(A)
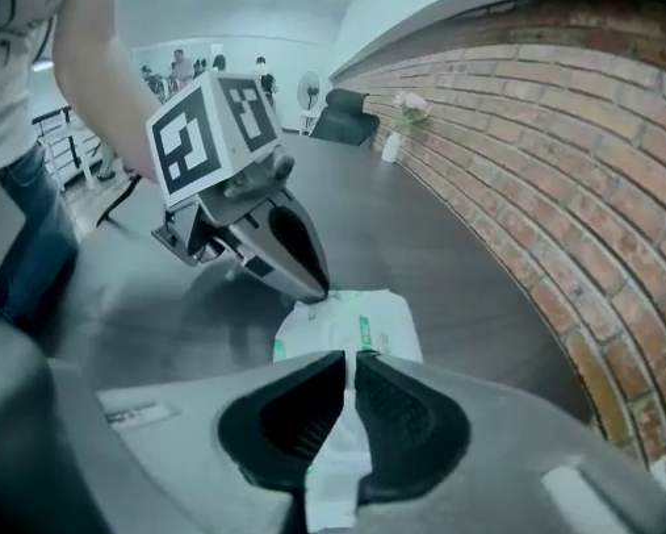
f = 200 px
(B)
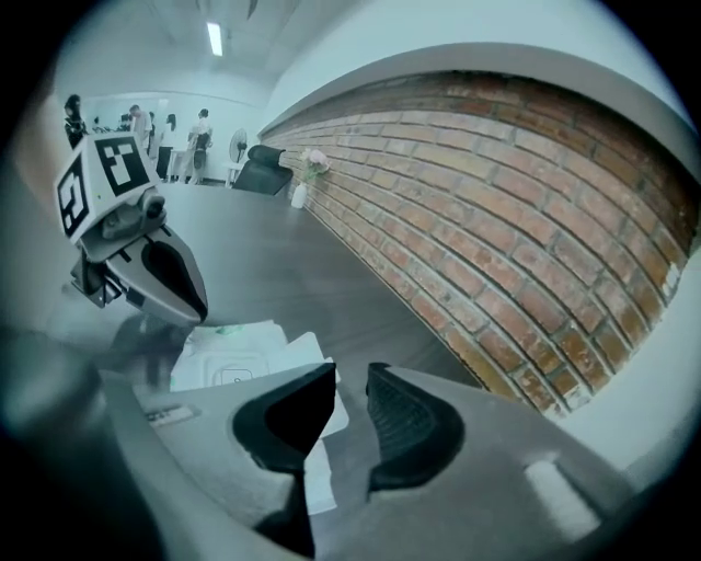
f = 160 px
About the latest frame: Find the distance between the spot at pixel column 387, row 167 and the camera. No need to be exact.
479 mm

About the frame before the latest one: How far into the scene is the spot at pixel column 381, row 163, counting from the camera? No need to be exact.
731 mm

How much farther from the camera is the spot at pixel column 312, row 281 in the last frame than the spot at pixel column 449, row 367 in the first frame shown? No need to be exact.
169 mm

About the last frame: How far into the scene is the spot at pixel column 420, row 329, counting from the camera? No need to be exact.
372 mm

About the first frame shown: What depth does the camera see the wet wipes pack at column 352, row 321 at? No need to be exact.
166 mm

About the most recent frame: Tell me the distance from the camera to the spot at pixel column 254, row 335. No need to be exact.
161 mm

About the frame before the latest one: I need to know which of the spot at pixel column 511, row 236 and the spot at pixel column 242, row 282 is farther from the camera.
the spot at pixel column 511, row 236

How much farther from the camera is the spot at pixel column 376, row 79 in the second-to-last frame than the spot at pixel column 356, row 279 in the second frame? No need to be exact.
675 mm

